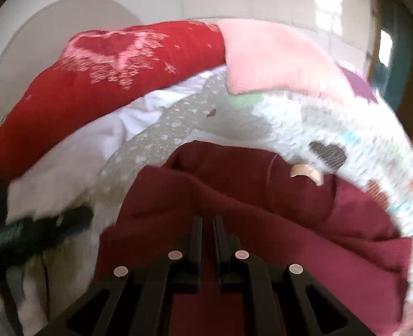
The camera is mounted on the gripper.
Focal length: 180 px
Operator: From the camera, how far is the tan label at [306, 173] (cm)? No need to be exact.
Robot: 22 centimeters.
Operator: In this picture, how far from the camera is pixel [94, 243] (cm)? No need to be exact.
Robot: 17 centimeters.
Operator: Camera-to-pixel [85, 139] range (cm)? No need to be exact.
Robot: 31 centimeters.
